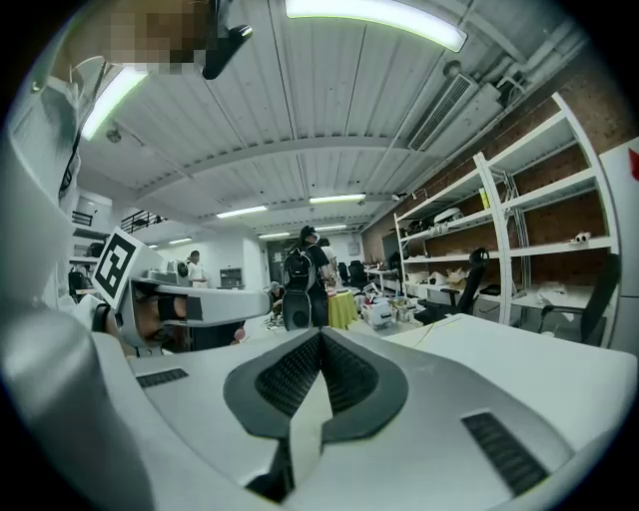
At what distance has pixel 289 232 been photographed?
538.4cm

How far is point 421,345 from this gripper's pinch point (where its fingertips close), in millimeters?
588

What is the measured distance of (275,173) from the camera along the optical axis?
2.641 metres

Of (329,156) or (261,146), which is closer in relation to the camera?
(261,146)

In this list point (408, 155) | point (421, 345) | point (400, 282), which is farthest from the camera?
point (400, 282)

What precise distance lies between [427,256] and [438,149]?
1698 millimetres

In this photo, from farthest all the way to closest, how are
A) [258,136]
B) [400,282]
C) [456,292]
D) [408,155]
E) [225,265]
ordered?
[225,265] → [400,282] → [408,155] → [258,136] → [456,292]

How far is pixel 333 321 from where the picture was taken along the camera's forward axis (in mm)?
1825

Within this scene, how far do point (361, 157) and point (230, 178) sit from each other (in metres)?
2.514

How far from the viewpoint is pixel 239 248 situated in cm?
480.4

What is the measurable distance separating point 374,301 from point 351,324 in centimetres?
63.7

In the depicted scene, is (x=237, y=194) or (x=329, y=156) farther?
(x=237, y=194)

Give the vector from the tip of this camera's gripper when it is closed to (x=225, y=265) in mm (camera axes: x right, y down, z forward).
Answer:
(-3361, 369, 4622)

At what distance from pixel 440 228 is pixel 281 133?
2.514 metres

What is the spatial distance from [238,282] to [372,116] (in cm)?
555.4

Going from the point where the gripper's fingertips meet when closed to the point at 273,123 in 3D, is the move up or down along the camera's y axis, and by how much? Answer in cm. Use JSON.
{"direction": "up", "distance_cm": 173.2}

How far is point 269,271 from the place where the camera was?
18.243ft

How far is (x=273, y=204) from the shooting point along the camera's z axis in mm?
3945

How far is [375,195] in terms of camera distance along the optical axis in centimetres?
396.8

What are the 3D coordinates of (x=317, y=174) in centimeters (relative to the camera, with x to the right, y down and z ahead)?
(-10.1, -161.6, 285.1)

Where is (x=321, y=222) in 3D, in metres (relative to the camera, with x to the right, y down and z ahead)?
(0.000, -1.160, 5.425)

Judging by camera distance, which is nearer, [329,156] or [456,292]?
[456,292]

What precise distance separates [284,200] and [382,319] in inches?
141.44

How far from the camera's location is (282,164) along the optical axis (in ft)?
7.908

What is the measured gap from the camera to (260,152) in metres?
1.862

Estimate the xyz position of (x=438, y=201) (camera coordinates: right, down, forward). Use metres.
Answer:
(1.758, -0.796, 1.878)

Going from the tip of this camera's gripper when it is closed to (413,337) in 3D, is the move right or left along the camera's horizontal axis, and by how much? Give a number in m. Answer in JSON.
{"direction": "right", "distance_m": 0.384}
